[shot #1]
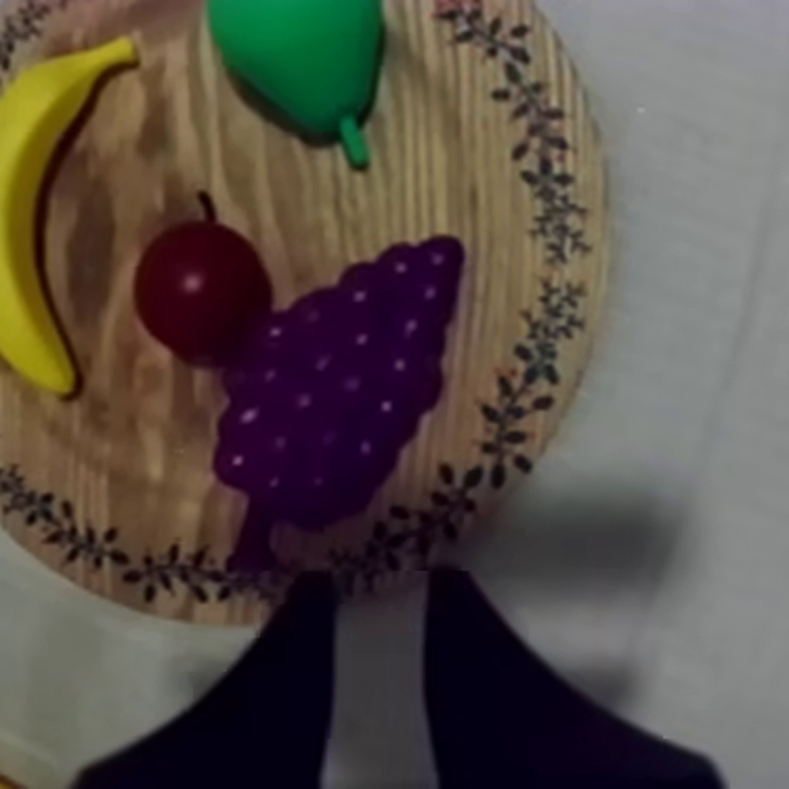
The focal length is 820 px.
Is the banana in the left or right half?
left

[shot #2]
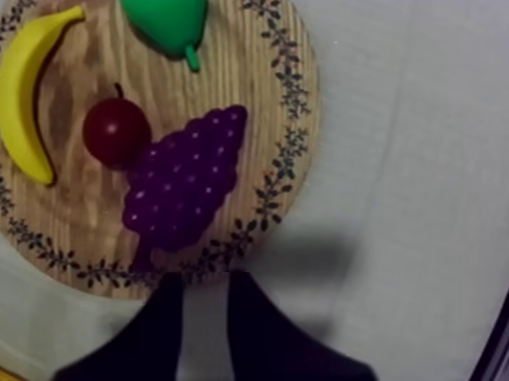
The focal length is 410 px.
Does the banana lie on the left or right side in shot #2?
left

